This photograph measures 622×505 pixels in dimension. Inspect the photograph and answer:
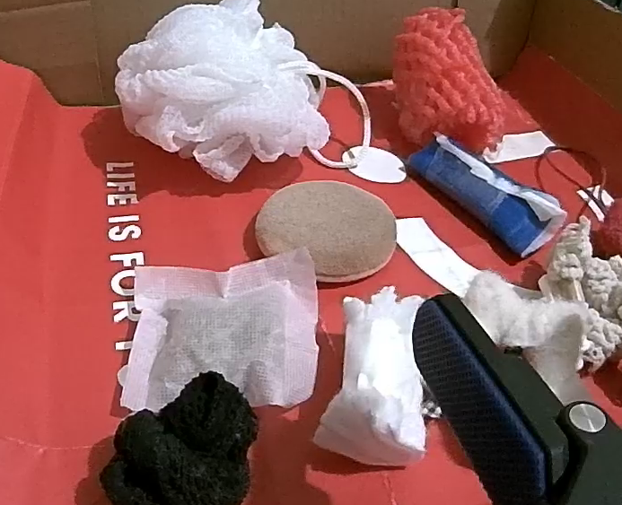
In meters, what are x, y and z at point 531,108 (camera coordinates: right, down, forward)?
(0.142, -0.082, 0.321)

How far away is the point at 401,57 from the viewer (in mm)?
269

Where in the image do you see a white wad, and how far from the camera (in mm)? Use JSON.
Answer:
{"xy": [377, 398], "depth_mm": 142}

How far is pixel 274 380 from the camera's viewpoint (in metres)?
0.153

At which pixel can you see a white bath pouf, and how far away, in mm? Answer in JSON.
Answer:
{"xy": [219, 91], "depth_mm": 204}

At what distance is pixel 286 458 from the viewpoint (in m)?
0.149

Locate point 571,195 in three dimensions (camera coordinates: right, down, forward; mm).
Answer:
(135, -23, 263)

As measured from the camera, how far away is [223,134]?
214mm

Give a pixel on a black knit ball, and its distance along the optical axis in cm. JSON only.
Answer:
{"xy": [179, 453], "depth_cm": 11.8}

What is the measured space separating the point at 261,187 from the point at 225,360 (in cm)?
10.4

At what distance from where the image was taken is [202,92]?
20.1cm

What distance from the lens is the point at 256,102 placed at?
0.213 m

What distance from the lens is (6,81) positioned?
0.228 m

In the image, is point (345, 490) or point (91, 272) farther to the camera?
point (91, 272)

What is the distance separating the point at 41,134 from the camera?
9.01 inches

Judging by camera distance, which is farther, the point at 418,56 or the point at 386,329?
the point at 418,56

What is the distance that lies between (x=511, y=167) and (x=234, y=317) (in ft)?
0.585

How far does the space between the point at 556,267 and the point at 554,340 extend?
32mm

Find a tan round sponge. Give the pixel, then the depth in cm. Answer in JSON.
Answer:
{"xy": [326, 230], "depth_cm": 20.7}

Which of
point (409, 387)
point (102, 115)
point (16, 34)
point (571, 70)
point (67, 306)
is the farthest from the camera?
point (571, 70)

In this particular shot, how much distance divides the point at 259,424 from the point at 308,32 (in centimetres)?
21.2
